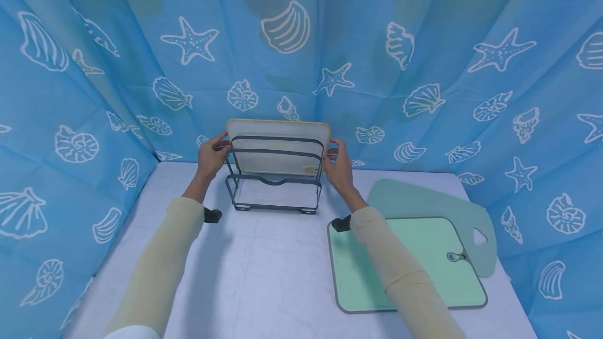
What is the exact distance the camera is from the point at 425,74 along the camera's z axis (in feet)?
1.655

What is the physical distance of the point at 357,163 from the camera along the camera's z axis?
754mm

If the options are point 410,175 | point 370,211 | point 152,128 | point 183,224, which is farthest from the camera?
point 410,175

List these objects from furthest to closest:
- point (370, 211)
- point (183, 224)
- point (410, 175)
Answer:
point (410, 175)
point (370, 211)
point (183, 224)

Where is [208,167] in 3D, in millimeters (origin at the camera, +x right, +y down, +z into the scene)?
(-198, -7, 529)

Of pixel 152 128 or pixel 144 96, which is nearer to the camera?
pixel 144 96

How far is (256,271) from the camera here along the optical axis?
574 mm

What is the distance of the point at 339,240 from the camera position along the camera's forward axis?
24.25 inches

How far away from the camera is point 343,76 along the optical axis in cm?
52.6

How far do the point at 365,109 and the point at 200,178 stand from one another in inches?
16.90

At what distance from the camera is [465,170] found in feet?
2.578

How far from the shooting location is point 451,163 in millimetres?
737

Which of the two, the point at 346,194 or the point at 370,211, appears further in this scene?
the point at 346,194

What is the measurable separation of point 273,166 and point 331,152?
6.94 inches

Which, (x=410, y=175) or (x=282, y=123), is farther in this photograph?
(x=410, y=175)

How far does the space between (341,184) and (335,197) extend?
0.178 meters

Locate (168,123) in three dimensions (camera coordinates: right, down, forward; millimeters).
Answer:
(-348, -140, 639)

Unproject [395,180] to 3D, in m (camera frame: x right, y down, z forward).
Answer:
(0.316, 0.034, 0.742)

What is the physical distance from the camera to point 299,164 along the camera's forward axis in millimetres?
663

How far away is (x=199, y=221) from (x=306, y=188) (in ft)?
1.240

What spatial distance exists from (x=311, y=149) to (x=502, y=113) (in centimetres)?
48.5

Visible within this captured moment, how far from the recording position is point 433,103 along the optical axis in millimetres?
573

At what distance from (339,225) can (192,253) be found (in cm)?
38.1
